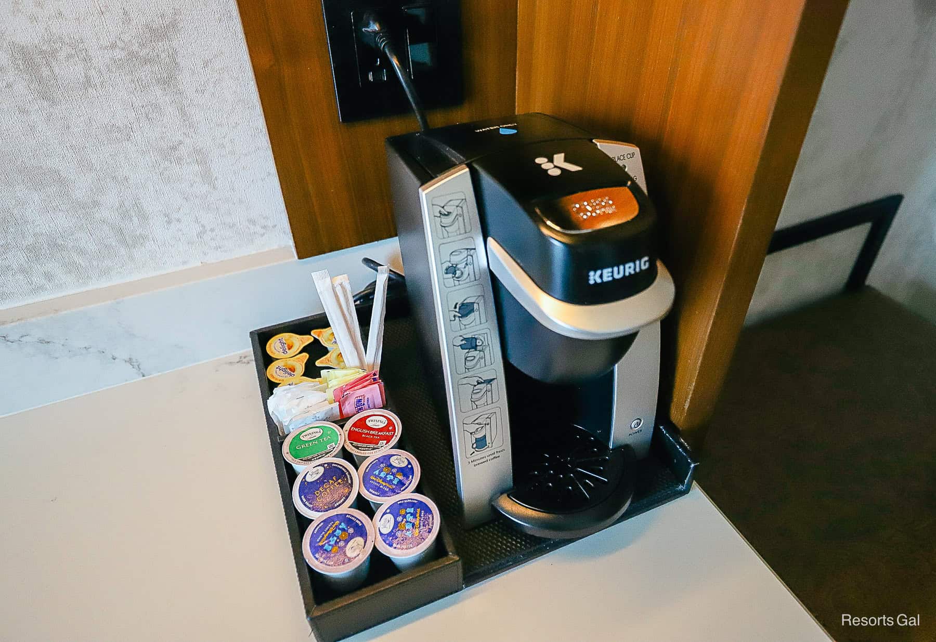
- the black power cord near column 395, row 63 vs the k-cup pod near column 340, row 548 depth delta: 107 mm
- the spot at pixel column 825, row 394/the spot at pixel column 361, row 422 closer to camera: The spot at pixel column 361, row 422
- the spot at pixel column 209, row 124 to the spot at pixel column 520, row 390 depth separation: 98 mm
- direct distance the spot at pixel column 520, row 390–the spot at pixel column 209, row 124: 389 mm
